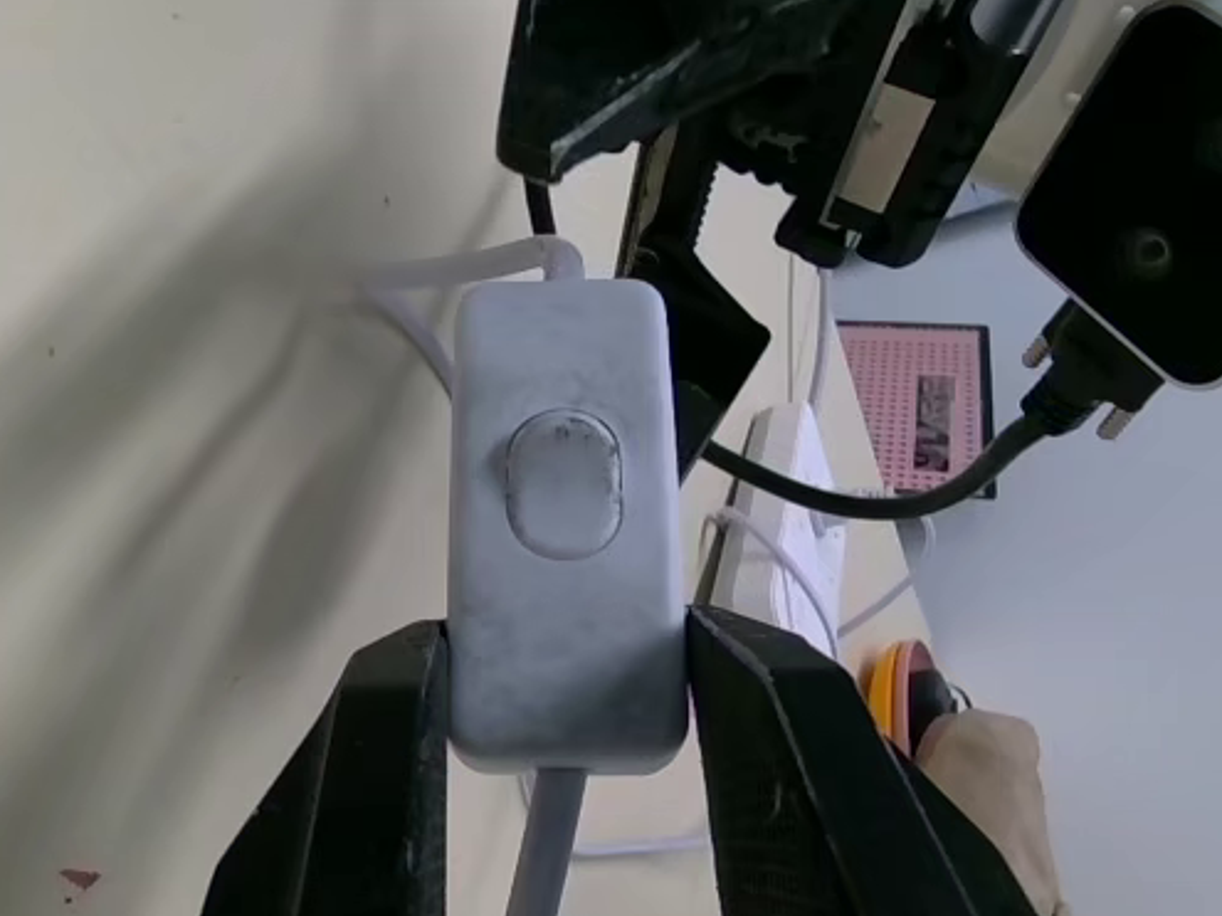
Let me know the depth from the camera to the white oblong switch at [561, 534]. Its depth is about 9.6 centimeters.
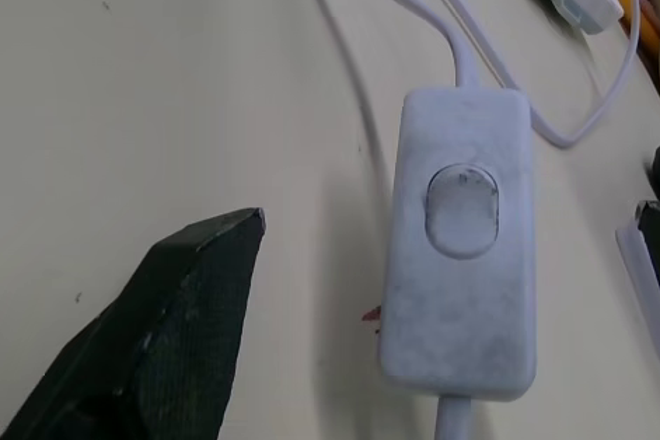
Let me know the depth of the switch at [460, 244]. Its depth is about 9.6 centimeters.
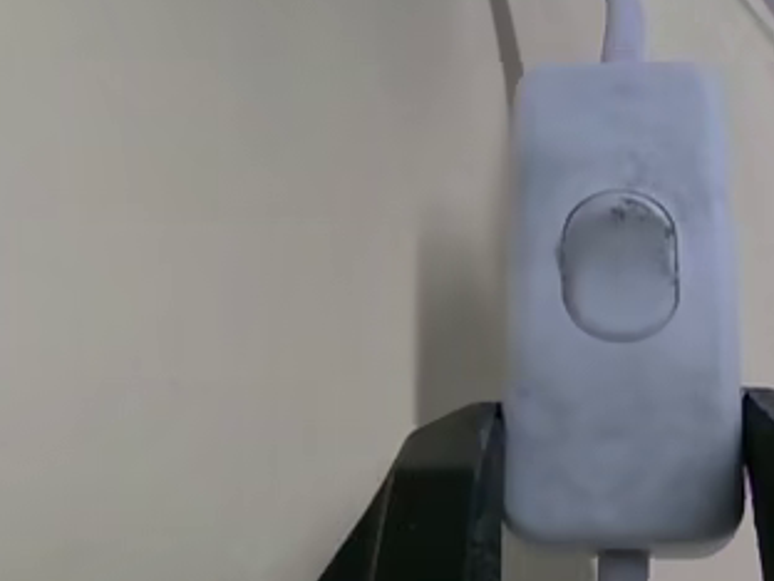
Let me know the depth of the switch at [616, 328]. Its depth is about 9.7 centimeters.
